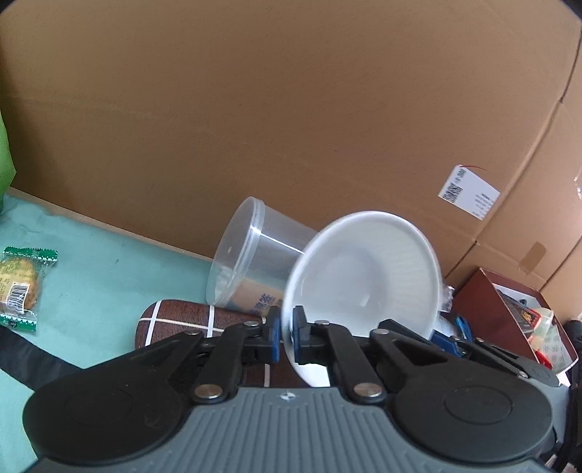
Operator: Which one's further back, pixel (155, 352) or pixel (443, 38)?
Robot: Pixel (443, 38) is the farther one.
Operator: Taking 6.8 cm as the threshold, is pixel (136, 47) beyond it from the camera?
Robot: yes
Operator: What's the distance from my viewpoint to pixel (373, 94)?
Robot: It's roughly 17.5 cm from the lens.
